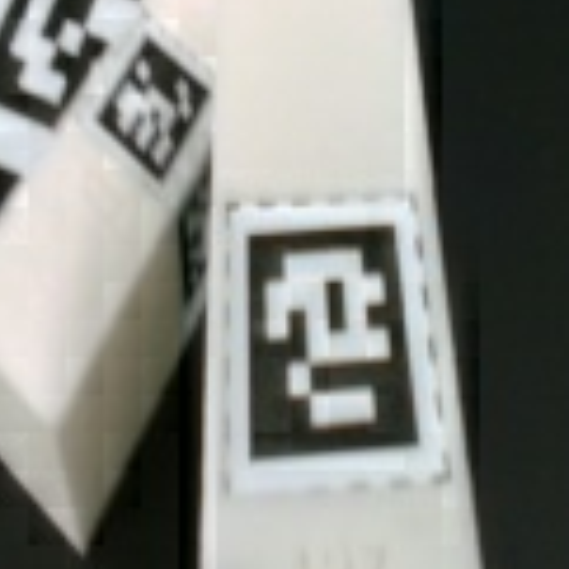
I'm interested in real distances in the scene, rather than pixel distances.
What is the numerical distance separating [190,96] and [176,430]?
4.5cm

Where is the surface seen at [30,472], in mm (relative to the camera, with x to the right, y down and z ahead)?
(-55, 23, 163)

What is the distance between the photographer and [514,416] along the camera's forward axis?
0.600ft

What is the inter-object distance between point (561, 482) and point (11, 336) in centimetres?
12.6

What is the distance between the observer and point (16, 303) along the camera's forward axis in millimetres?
153

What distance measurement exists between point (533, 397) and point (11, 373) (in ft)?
0.401

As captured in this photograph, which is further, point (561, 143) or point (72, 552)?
point (561, 143)

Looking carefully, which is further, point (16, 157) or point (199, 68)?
point (16, 157)

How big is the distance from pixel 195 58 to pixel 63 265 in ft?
0.144

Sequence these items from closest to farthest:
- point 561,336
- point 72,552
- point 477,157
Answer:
point 72,552
point 561,336
point 477,157

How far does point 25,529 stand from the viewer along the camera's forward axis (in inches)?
6.66

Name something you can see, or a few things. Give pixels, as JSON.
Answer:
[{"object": "white leg", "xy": [322, 275]}]

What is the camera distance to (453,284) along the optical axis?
0.196 metres

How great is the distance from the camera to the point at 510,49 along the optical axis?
0.749ft

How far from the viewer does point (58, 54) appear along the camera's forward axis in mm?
221

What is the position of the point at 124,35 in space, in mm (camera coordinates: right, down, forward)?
(-39, -34, 183)

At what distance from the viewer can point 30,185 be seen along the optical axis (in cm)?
16.4

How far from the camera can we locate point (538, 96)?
8.73 inches
